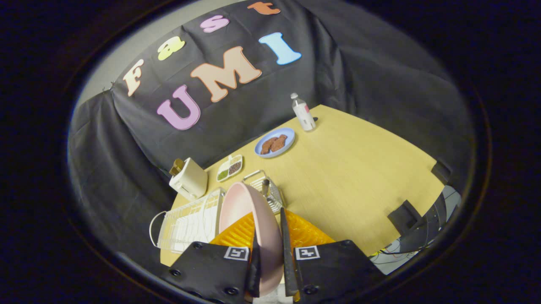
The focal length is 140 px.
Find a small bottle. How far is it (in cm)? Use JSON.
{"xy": [299, 106], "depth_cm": 50.5}
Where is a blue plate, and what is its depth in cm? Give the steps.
Pixel: (286, 131)
Edges: (256, 153), (294, 132)
Apparent size = sqrt((294 - 256)^2 + (153 - 132)^2) = 43 px
True size: about 20.6 cm
Distance from the camera = focal length * true size / apparent size = 140 * 20.6 / 43 = 67.1 cm
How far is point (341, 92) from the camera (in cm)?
73.0
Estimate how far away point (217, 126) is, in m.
0.848
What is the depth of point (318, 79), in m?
0.697
